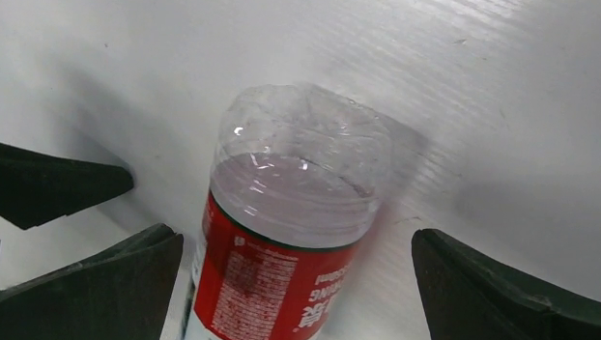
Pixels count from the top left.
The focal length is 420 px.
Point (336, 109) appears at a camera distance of 177mm.
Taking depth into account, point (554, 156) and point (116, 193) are 234mm apart.
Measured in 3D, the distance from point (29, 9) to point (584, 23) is 297mm.
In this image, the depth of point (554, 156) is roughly 143mm.
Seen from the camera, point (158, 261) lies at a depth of 126mm.
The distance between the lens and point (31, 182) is 235mm.
